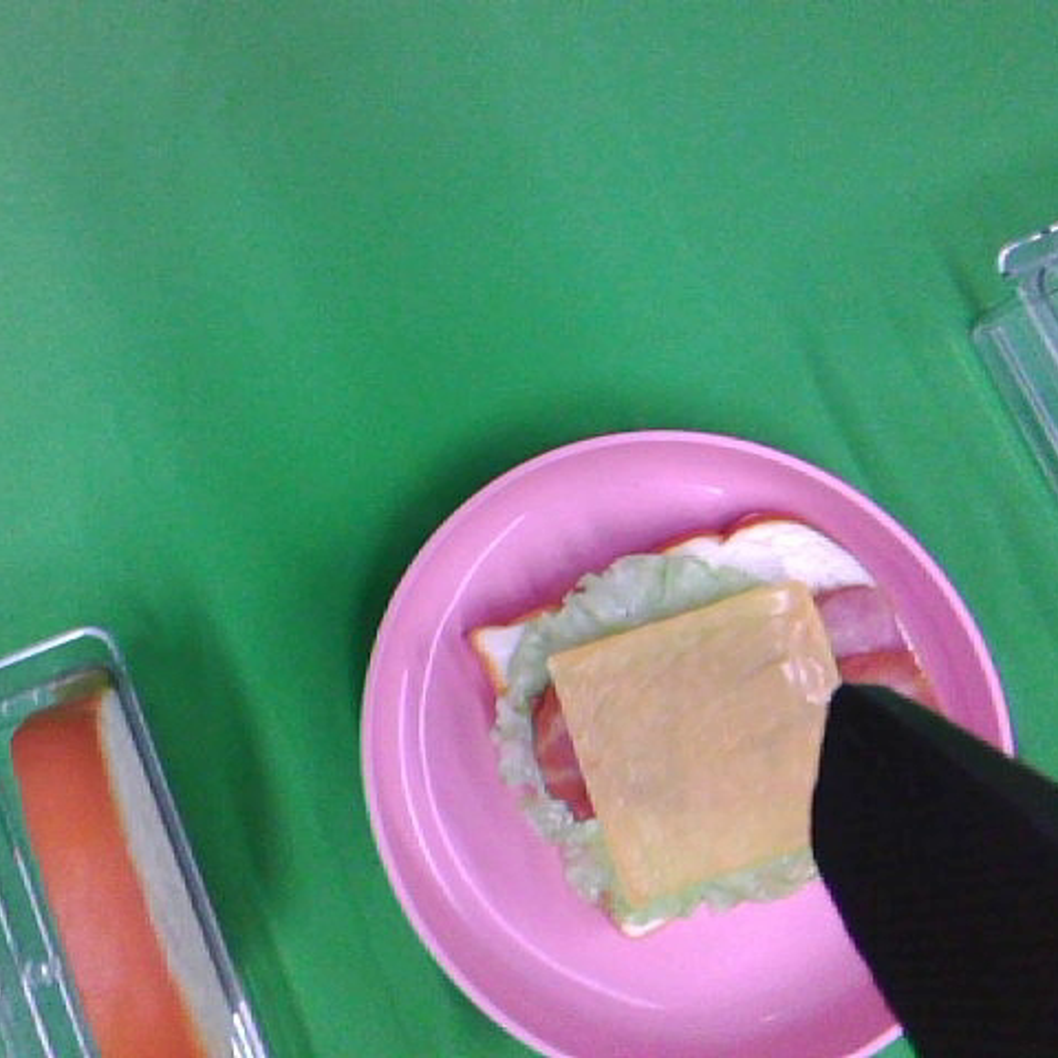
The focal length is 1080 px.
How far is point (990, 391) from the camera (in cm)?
40.3
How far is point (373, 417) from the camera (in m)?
0.395
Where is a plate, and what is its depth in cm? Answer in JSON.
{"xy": [752, 979], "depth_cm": 35.5}
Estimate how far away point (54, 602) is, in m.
0.380
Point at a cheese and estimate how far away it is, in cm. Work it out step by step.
Position in the image: (695, 710)
Endpoints: (674, 616), (756, 868)
Size in the image = √((756 − 674)² + (868 − 616)²) = 265 px
Real size ≈ 8.1 cm
Depth = focal length × real size ÷ size in the image = 1080 × 8.1 ÷ 265 = 33.0 cm
